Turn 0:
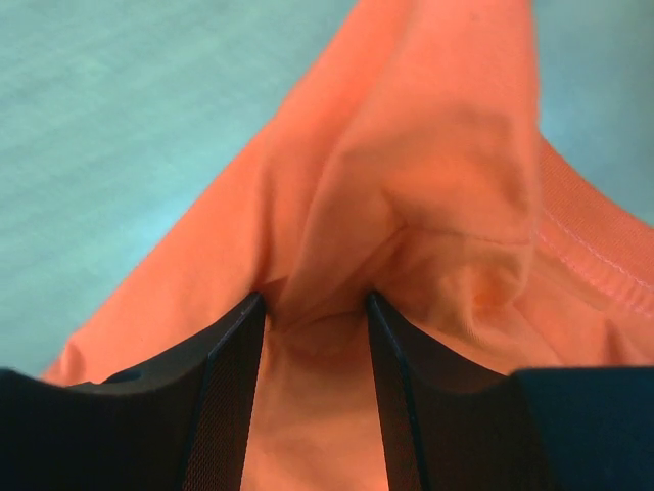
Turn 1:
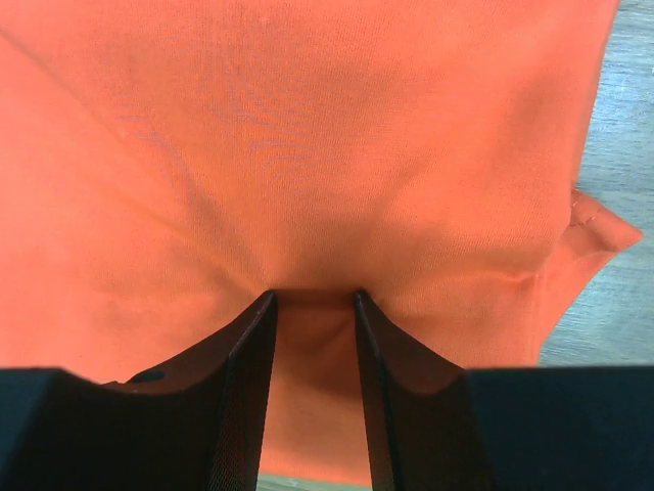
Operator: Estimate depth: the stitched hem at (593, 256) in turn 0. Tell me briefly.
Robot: Its depth is about 13.7 centimetres.
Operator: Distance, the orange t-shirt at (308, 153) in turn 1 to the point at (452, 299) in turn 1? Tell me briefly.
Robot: Estimated: 6.8 centimetres.
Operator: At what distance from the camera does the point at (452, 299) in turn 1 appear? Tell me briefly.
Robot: About 13.6 centimetres from the camera.
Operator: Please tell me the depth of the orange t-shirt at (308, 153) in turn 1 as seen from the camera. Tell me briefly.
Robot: Roughly 12.8 centimetres from the viewpoint.
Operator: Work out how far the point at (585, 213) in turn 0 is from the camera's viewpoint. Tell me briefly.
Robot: Around 13.6 centimetres.
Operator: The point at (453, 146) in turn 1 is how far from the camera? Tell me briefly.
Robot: It's roughly 12.4 centimetres from the lens.
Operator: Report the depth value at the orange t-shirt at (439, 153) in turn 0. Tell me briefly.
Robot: 13.1 centimetres or so.
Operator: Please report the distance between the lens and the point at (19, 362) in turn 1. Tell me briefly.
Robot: The camera is 16.8 centimetres from the point at (19, 362) in turn 1.
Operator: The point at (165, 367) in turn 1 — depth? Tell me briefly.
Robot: It's 8.1 centimetres away.
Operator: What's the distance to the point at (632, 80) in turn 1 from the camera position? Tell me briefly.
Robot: Around 11.9 centimetres.
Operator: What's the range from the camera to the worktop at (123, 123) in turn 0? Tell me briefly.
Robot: Looks like 15.4 centimetres.
